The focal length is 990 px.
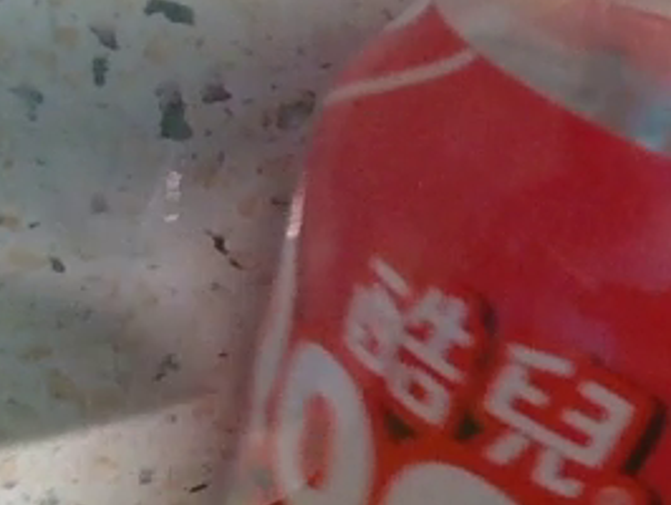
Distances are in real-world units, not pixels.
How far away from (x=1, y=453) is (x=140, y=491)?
0.053ft

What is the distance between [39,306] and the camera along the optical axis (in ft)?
0.341

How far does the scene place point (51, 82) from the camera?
0.301 ft

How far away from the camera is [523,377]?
2.46 inches

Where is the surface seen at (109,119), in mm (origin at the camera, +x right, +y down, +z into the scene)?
(-20, -12, 95)

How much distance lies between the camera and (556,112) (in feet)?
0.212

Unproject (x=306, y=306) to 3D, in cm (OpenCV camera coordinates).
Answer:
(-0.2, 0.4, 7.7)

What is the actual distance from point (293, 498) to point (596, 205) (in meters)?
0.033

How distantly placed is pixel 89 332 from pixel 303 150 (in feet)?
0.095

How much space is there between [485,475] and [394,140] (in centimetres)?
2.5

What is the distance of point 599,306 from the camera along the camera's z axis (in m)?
0.060

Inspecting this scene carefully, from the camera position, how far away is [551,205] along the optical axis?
0.206 feet

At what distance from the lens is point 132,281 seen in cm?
10.5

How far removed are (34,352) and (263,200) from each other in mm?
28

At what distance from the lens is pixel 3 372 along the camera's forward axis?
0.351 ft

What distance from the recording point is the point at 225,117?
9.7 cm

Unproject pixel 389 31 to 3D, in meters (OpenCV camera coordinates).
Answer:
(0.005, -0.020, 0.088)
